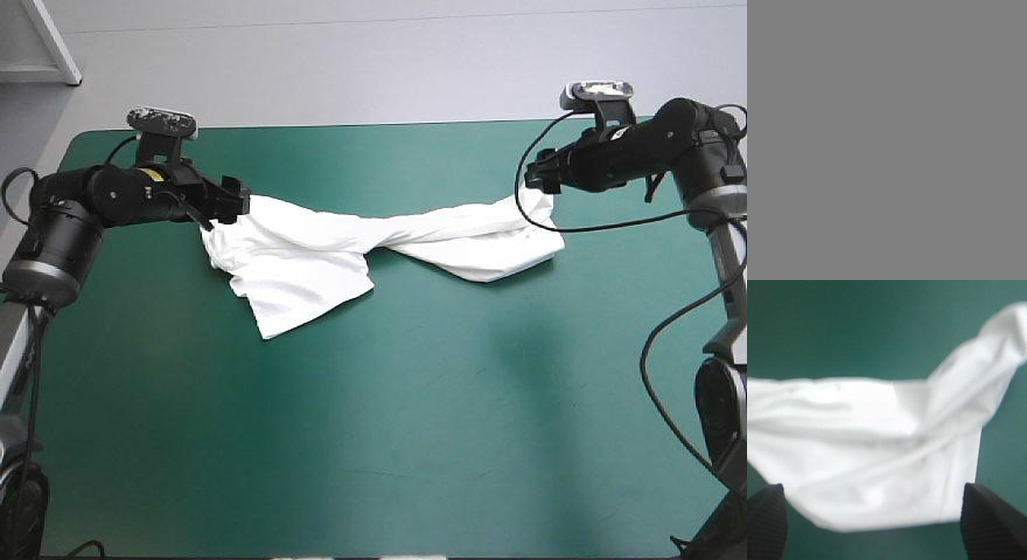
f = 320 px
Operator: How much further along its pointing direction must the tool tip go to reach the level of the T-shirt at column 869, row 450?
a: 83 mm b: 174 mm
Robot: b: 174 mm
Operator: Q: lateral offset of the T-shirt at column 869, row 450 from the end effector's fingertips.
Robot: Left by 1 mm
